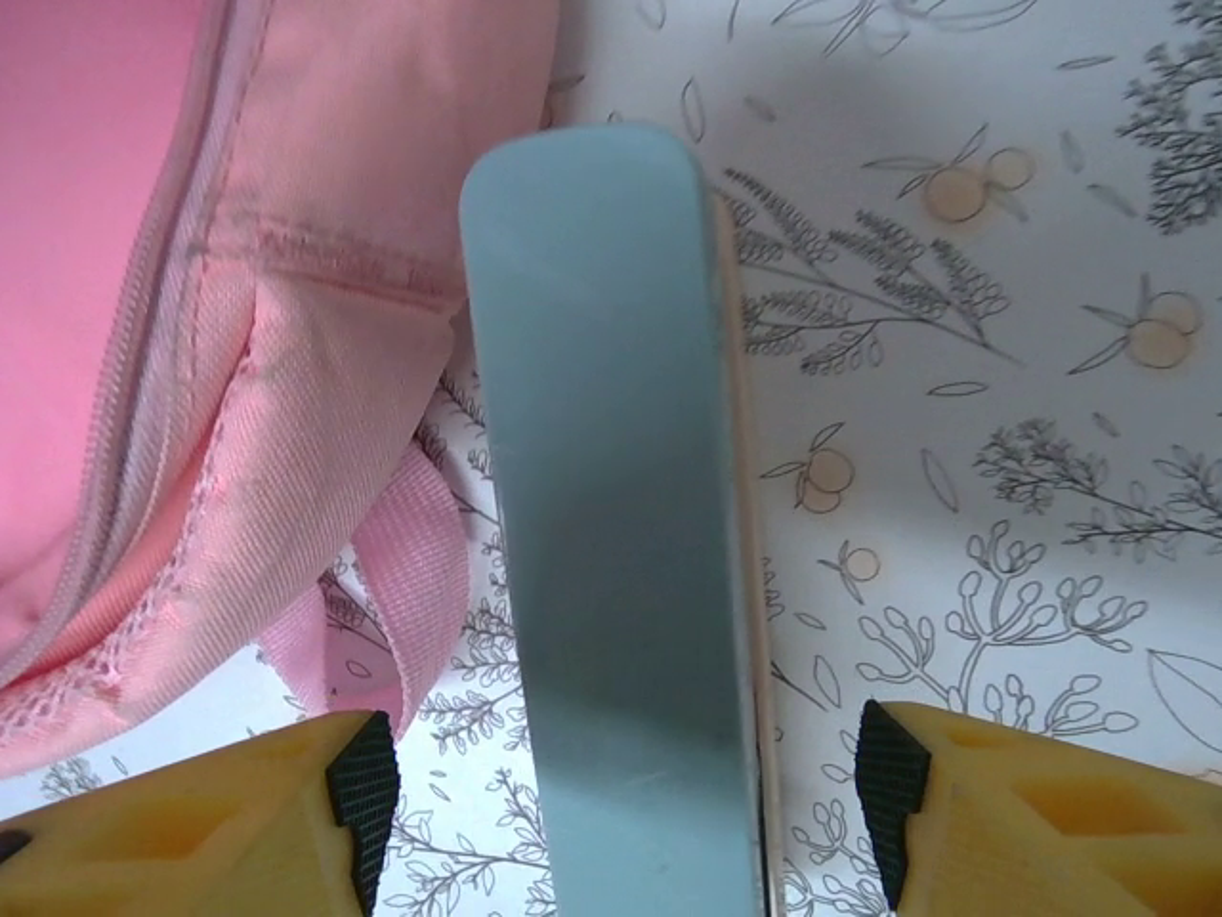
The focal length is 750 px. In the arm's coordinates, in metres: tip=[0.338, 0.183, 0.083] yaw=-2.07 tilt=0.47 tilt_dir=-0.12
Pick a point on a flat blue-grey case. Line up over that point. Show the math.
Flat blue-grey case: at (608, 440)
Going straight down, the gripper lands at: (637, 717)
Error right in the image ≈ -0.003 m
Error up in the image ≈ 0.038 m
Image right, in the arm's axes = (cos(yaw), sin(yaw)) = (cos(-2.07), sin(-2.07)) = (-0.479, -0.878)
Image up, in the arm's axes = (-sin(yaw), cos(yaw)) = (0.878, -0.479)
Move = error right * image right + error up * image up = -0.003 * (-0.479, -0.878) + 0.038 * (0.878, -0.479) = (0.035, -0.016) m
Target = tip + move = (0.338, 0.183) + (0.035, -0.016) = (0.373, 0.167) m
Distance to move = sqrt(0.035^2 + (-0.016)^2) = 0.038 m
Lined up already (within 0.02 m)? 0.038 >= 0.02, so no
